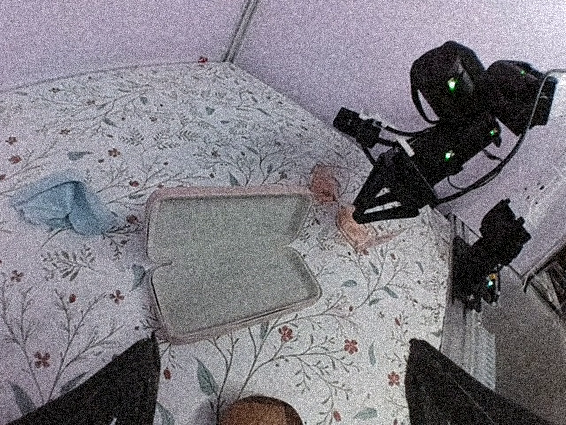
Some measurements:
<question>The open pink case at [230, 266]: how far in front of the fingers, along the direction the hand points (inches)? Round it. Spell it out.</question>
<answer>Seven inches</answer>
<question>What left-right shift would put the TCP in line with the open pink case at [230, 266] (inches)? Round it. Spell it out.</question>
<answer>Left by two inches</answer>
